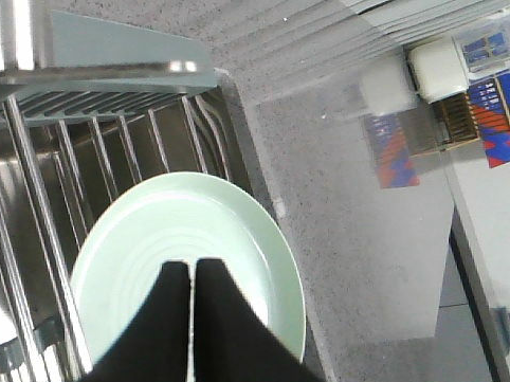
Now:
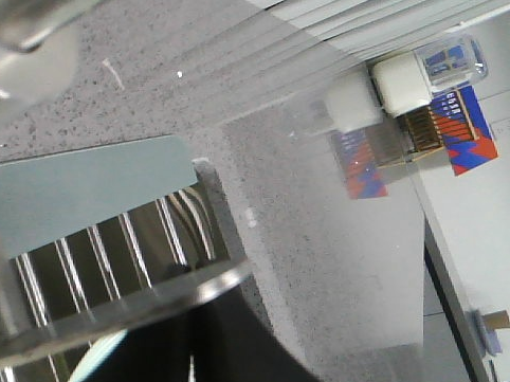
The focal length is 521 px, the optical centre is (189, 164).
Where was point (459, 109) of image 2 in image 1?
[497, 99]
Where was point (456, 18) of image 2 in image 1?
[498, 2]
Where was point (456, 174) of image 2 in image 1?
[491, 166]
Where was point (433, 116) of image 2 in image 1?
[470, 106]
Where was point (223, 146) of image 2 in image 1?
[244, 71]
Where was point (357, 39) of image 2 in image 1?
[392, 15]
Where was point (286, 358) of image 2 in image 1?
on the gripper
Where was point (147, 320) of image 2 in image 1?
on the gripper
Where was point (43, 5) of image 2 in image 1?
out of view
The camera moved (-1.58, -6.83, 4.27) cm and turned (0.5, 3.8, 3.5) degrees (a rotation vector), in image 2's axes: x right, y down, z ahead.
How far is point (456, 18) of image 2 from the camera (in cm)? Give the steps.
Match in image 1: (498, 2)
Lens distortion: small
Corrected for the turn = (498, 2) rotated by (-0.5, -3.8, -3.5) degrees = (442, -4)
Disparity in y = -4 − 18 = -22 px
Pixels from centre = -4 − 164 = -168 px
Depth = (focal length × move down − pixels from centre × move ahead) / disparity = (521 × (-6.83) − (-168) × 4.27) / (-22) = (-3558.43 − (-717.36)) / (-22) = -2841.07 / (-22) = 129.1 cm
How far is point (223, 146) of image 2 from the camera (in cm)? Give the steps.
Match in image 1: (244, 71)
Lens distortion: small
Corrected for the turn = (244, 71) rotated by (-0.5, -3.8, -3.5) degrees = (204, 74)
Disparity in y = 74 − 146 = -72 px
Pixels from centre = 74 − 164 = -90 px
Depth = (focal length × move down − pixels from centre × move ahead) / disparity = (521 × (-6.83) − (-90) × 4.27) / (-72) = (-3558.43 − (-384.3)) / (-72) = -3174.13 / (-72) = 44.1 cm
